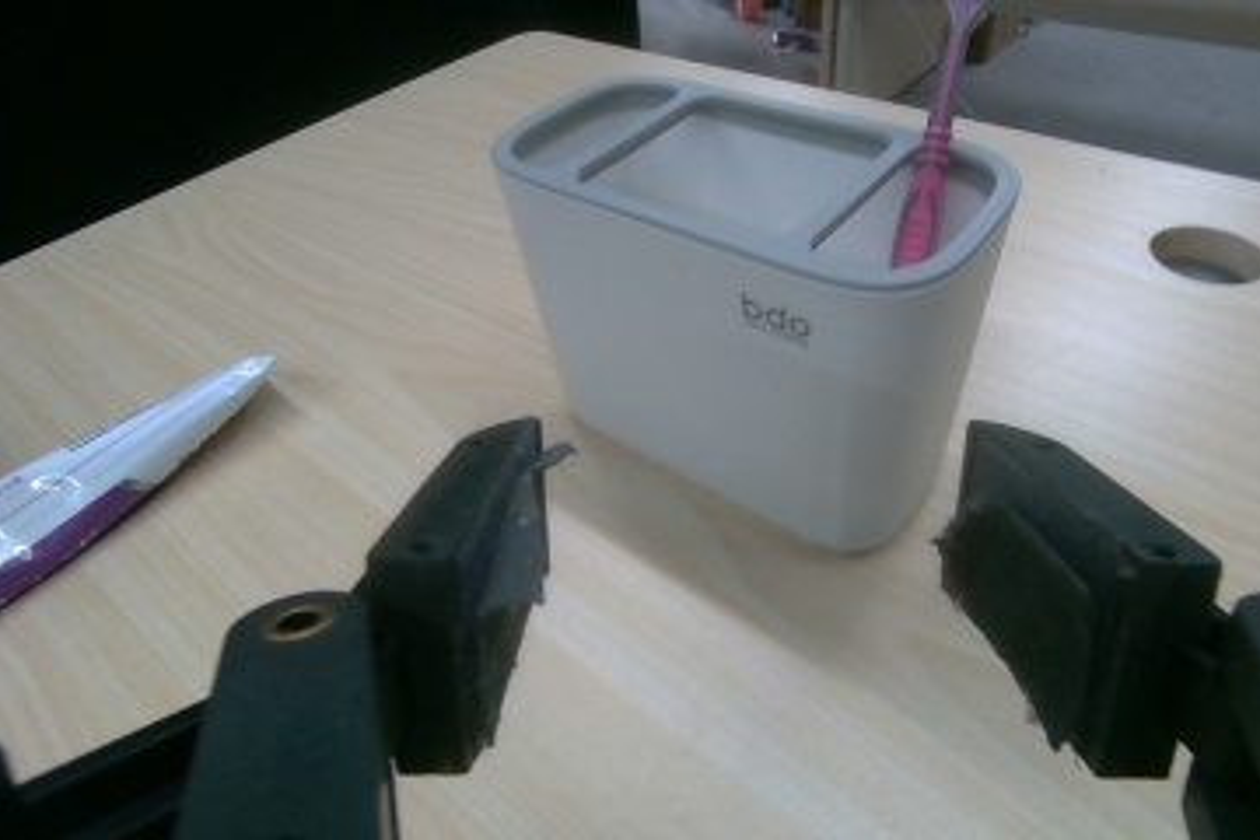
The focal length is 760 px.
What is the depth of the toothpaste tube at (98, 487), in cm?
27.6
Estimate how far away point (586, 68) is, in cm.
57.2
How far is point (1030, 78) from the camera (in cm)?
186.3
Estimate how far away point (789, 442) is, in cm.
22.3
